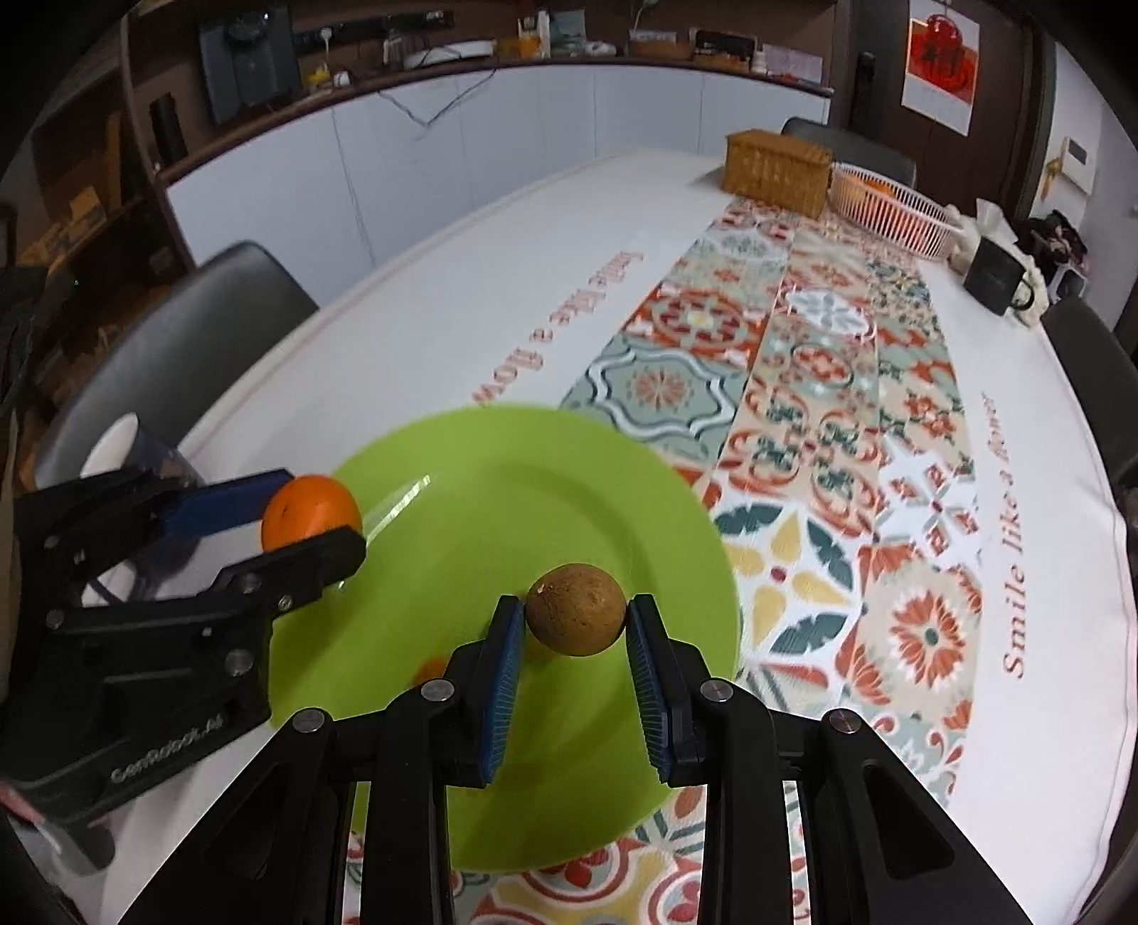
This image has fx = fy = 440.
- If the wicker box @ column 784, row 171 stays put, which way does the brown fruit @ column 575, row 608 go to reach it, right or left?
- right
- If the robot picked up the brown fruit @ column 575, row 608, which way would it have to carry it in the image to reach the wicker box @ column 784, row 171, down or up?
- up
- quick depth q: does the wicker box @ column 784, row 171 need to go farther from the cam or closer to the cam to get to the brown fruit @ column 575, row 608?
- closer
